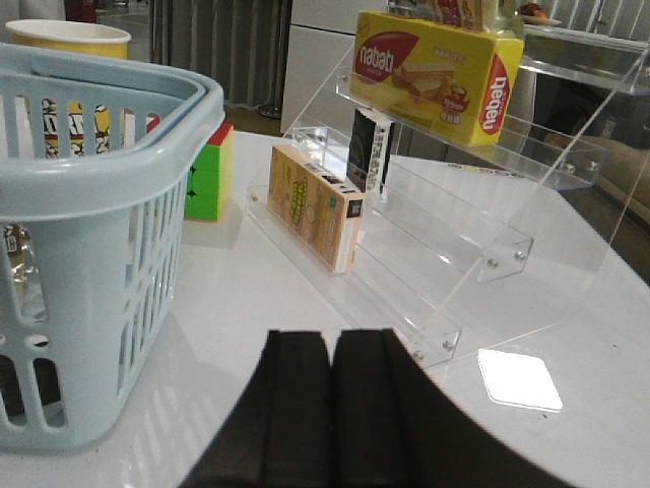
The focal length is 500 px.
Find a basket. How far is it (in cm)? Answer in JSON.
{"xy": [91, 223], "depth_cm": 20.5}
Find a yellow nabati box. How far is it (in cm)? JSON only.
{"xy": [439, 76], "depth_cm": 46.3}
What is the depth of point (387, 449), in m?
0.08
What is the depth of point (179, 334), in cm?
39.3
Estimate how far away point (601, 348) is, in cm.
45.6
